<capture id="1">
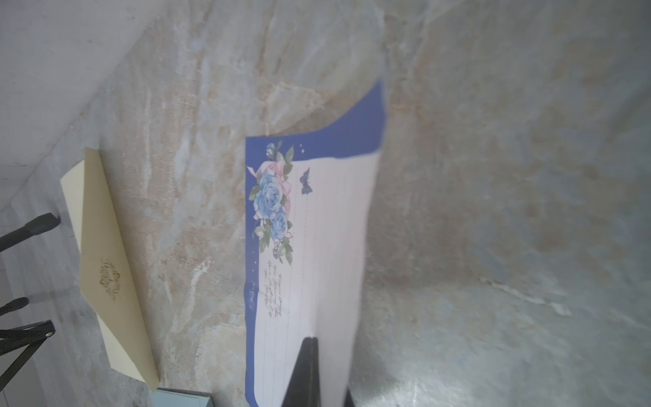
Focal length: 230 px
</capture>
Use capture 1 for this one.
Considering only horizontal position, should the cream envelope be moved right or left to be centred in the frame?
Right.

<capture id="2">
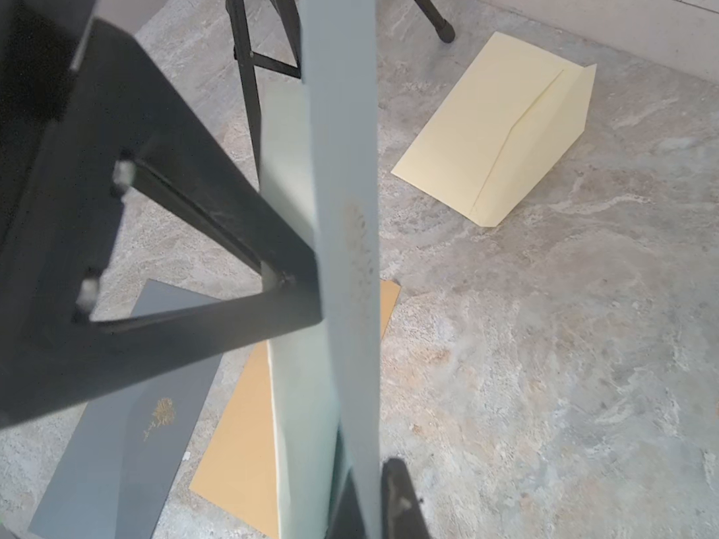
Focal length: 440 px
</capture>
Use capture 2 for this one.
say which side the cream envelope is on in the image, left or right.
Right.

